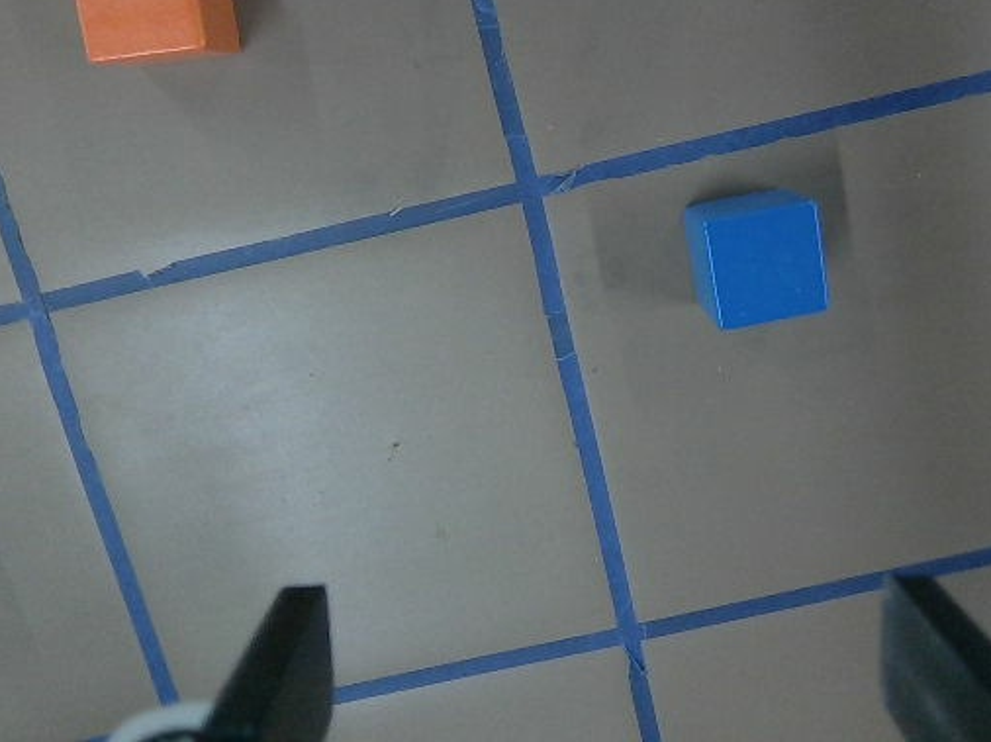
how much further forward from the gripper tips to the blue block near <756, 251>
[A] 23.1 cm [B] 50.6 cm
[A] 23.1 cm

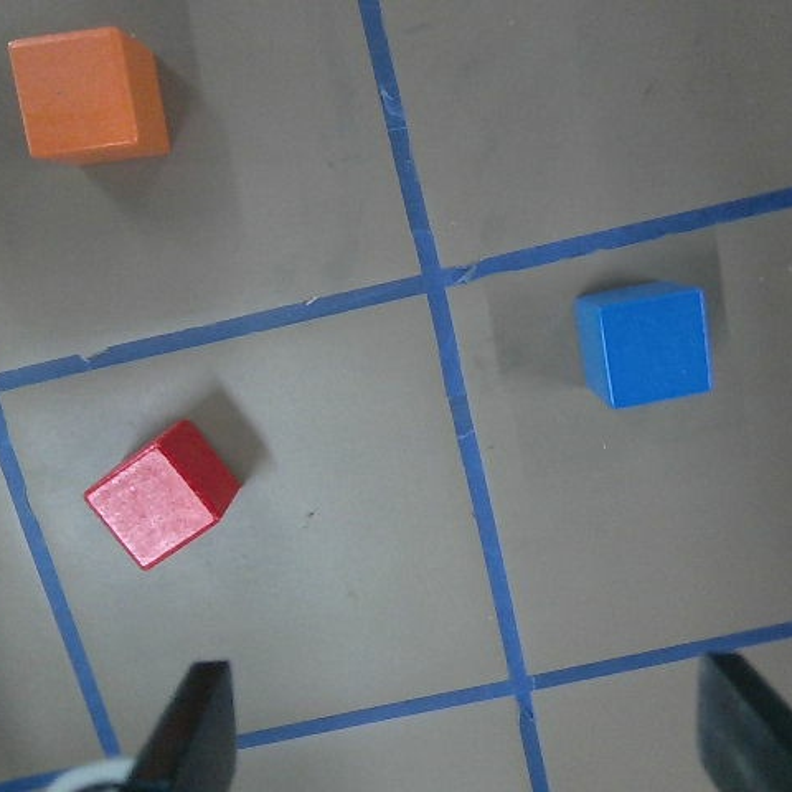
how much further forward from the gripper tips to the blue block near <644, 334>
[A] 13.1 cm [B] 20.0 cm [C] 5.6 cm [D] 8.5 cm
[B] 20.0 cm

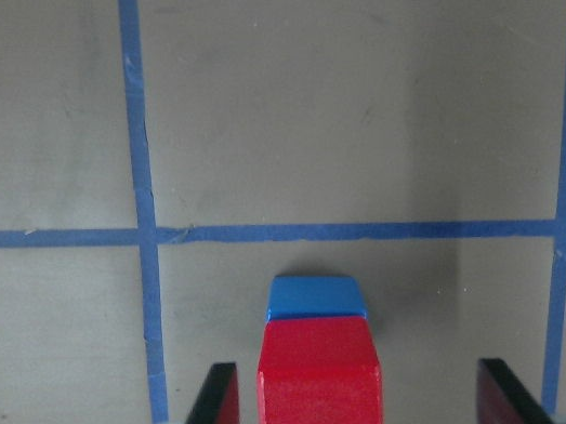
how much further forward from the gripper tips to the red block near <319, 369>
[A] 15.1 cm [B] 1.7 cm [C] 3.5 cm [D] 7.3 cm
[C] 3.5 cm

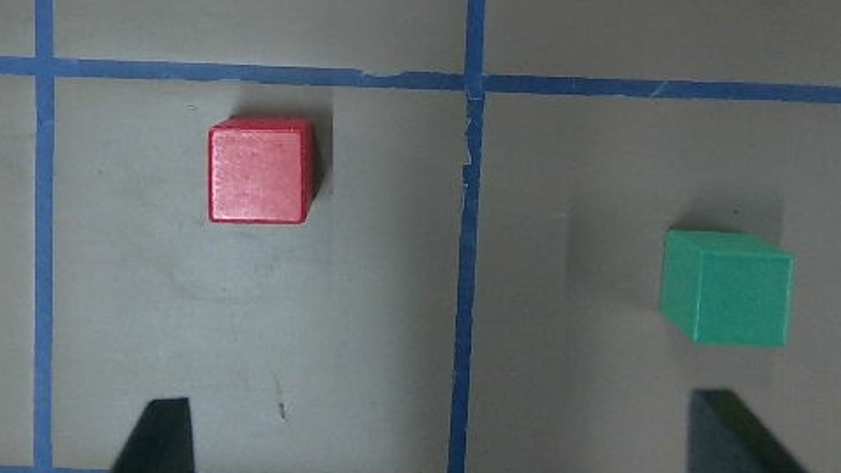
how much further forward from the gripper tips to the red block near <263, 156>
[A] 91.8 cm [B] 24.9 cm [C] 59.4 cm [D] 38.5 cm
[B] 24.9 cm

